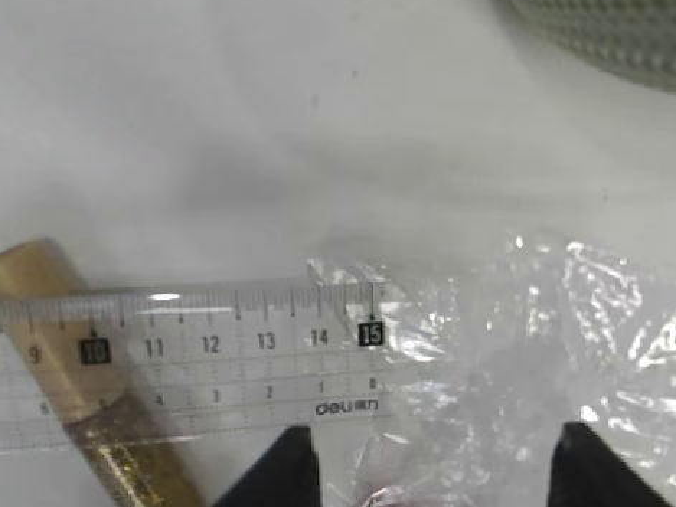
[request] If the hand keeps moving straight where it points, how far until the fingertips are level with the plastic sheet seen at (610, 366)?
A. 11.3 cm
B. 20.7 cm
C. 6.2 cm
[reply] C. 6.2 cm
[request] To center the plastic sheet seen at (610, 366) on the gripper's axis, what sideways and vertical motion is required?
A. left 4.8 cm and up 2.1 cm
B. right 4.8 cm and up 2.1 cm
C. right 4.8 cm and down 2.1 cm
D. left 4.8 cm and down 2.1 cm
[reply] C. right 4.8 cm and down 2.1 cm
